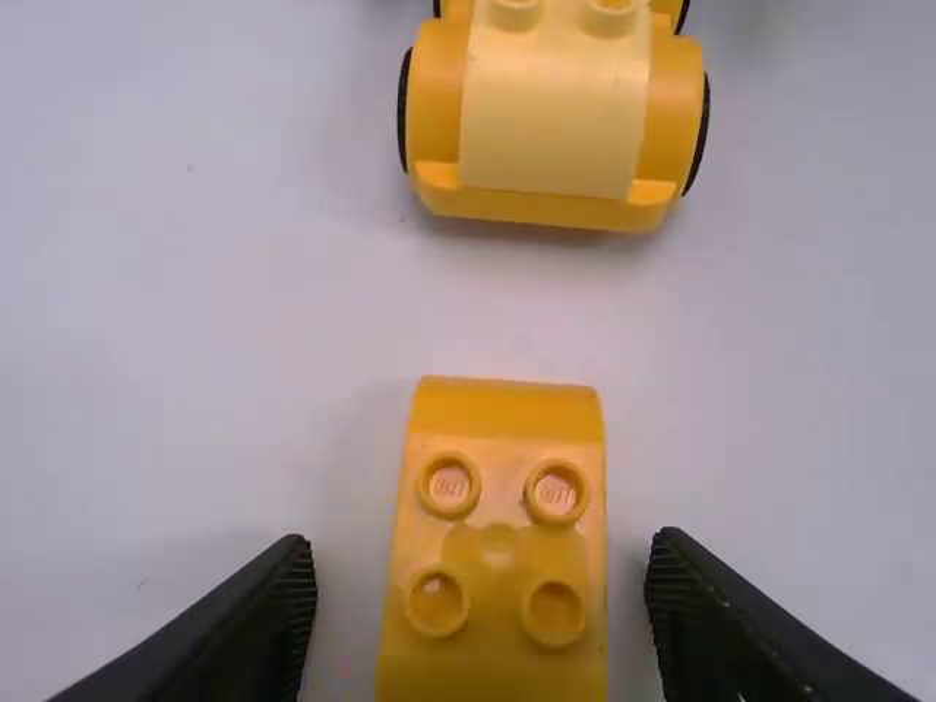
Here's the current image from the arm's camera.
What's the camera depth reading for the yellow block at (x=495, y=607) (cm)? 7.9 centimetres.
